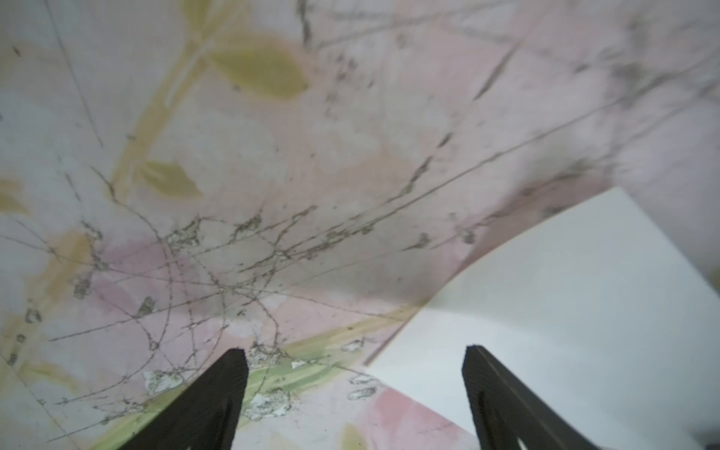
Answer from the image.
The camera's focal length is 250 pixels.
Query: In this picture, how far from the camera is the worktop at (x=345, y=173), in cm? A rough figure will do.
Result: approximately 9cm
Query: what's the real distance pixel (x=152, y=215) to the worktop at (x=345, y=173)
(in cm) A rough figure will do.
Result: approximately 8cm
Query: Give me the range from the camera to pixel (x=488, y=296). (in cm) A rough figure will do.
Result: approximately 11cm
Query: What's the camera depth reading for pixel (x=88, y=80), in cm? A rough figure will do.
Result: approximately 8cm
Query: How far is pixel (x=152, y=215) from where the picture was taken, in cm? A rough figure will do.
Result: approximately 10cm
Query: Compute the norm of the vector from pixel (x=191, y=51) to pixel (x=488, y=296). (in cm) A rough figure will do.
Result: approximately 14cm
